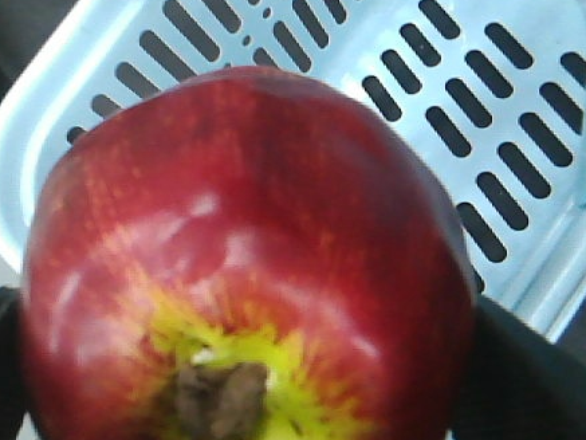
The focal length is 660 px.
How far into the scene is point (490, 415), counting from the camera? No need to be exact. Say it as you would aloud.

eleven centimetres

Depth check: is point (543, 8) in front of point (431, 354) from the camera's point of view?

no

Along the viewing direction, how far away is point (451, 216)? No need to be exact. Say it as you would aloud.

eleven centimetres

How far is point (543, 8) from point (130, 156)? No need to be exact. Say it as you would aloud.

thirty centimetres

Is point (515, 330) less than 15 centimetres out from the lens?

yes

In this picture, how far from the camera is point (130, 156)? No need to be exact. Say it as you would aloud.

ten centimetres

